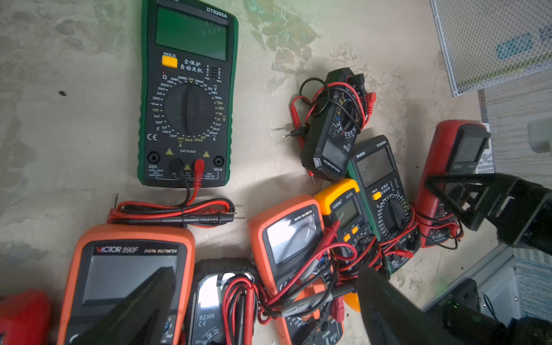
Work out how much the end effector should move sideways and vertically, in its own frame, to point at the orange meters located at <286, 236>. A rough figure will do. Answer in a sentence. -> Shift 2 cm right and 5 cm down.
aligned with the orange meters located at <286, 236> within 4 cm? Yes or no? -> no
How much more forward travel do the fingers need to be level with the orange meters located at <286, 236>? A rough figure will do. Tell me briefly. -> Around 8 cm forward.
